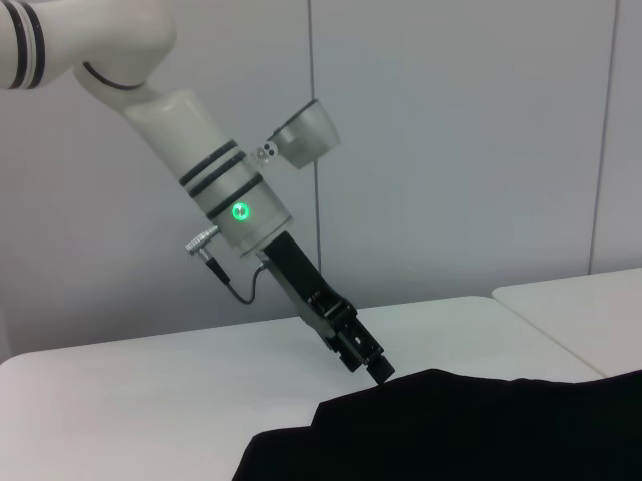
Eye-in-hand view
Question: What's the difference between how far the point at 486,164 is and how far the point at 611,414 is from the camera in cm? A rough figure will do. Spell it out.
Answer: Twenty-nine centimetres.

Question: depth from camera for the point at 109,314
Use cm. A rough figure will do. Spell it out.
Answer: Eighty centimetres.

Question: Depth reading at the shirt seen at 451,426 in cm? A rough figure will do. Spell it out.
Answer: Fifty-two centimetres.

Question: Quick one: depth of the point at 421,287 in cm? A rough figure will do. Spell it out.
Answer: Eighty-six centimetres.

